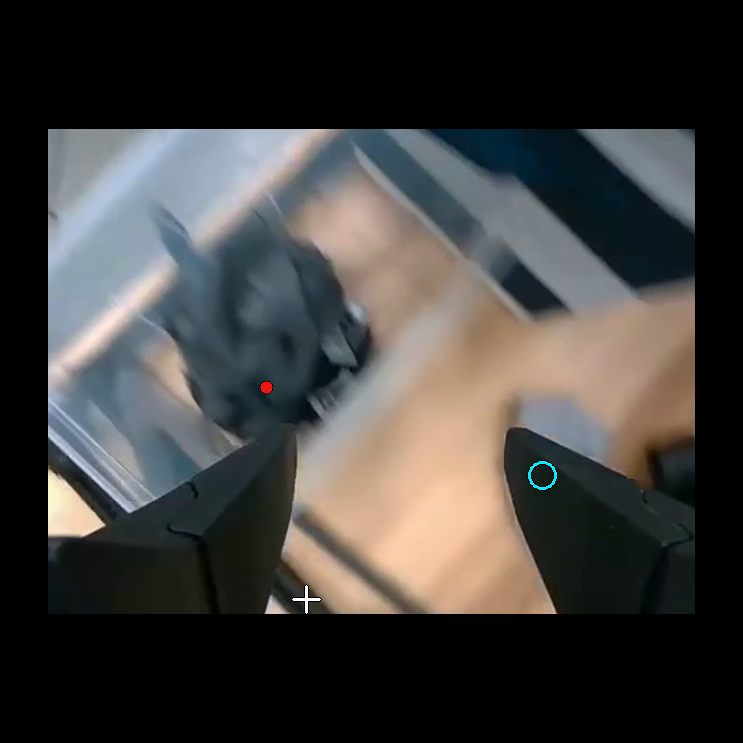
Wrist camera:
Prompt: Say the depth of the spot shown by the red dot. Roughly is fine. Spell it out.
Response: Thirty-two centimetres.

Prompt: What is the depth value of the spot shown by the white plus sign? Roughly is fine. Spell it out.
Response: Thirty-six centimetres.

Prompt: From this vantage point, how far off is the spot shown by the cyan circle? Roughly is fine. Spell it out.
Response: Nine centimetres.

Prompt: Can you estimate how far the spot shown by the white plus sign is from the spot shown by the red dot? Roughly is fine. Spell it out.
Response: Eighteen centimetres.

